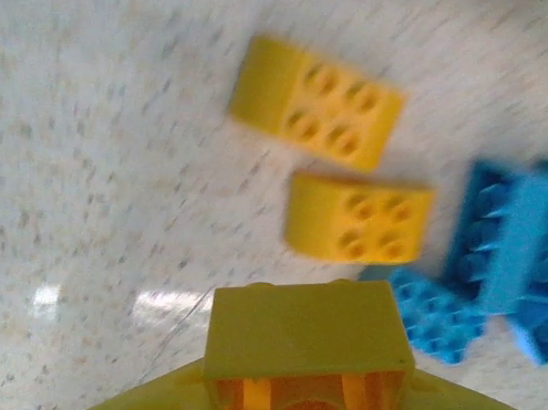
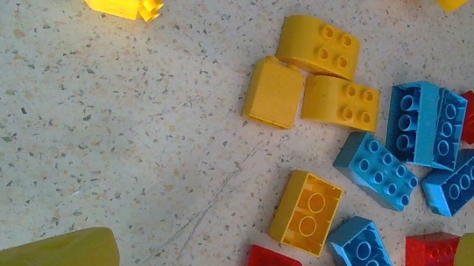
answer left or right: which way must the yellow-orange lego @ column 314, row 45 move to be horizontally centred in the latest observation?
Left

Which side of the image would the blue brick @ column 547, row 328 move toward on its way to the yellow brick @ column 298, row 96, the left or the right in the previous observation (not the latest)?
Left

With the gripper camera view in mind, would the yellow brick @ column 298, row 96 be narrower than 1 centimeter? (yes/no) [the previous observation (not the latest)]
No

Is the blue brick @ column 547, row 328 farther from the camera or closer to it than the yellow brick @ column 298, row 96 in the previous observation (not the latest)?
Farther

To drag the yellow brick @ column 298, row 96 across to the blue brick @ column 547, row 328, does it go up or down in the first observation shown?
Down

